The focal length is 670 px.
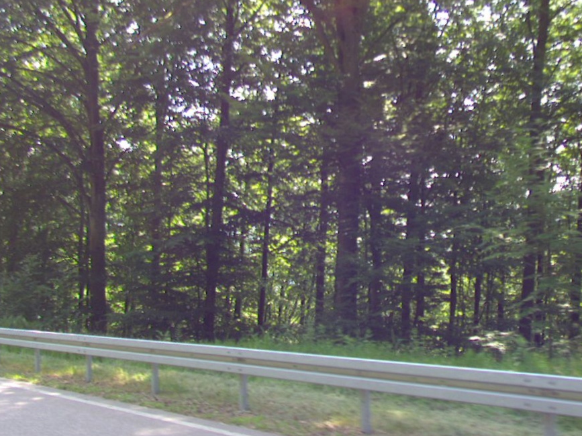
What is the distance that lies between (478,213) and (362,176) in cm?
379

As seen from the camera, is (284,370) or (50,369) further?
(50,369)

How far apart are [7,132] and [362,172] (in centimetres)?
2380

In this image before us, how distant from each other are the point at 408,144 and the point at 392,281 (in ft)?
12.4

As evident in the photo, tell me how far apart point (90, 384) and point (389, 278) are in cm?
1017

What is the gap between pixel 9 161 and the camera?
3890 cm

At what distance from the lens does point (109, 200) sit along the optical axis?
3771cm

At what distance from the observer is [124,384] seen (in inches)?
422

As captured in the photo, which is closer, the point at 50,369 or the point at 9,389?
the point at 9,389

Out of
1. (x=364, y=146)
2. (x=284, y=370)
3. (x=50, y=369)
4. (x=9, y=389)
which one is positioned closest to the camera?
(x=284, y=370)

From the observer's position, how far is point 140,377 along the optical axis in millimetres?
11334

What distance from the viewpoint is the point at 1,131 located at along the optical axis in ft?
113

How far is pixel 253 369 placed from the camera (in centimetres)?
789

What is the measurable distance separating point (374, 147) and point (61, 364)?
10374 mm

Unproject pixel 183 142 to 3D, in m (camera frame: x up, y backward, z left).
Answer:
(2.50, -23.75, 3.64)

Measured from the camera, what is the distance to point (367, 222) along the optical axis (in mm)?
20080

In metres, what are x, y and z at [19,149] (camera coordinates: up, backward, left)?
(3.71, -39.53, 15.22)

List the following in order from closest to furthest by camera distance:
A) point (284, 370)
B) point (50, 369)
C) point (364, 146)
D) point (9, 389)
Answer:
point (284, 370), point (9, 389), point (50, 369), point (364, 146)

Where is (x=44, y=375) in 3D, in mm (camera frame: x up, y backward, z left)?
(-2772, -12192, 4395)

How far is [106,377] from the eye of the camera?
1155 centimetres

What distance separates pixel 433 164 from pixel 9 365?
14.2m

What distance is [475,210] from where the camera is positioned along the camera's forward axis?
20.0 metres
